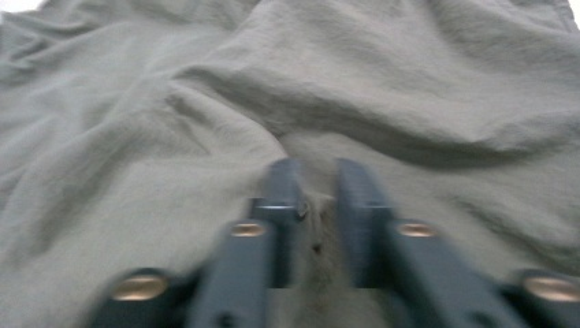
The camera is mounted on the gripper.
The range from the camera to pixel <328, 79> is 0.172 m.
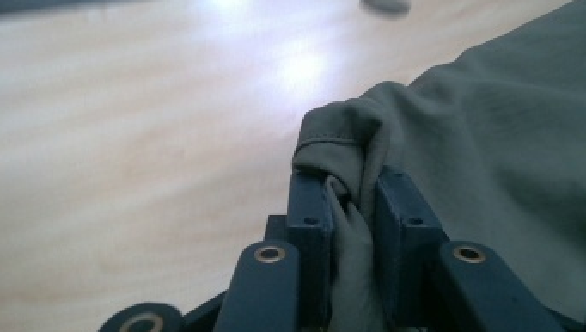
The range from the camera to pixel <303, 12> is 0.337 m.
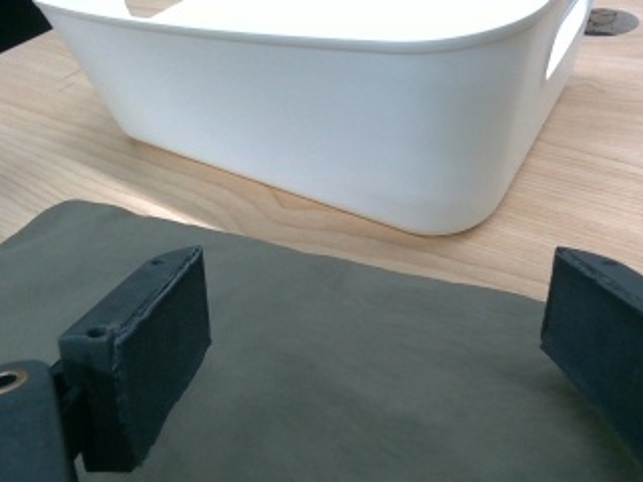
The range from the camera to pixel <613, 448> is 0.105 m.
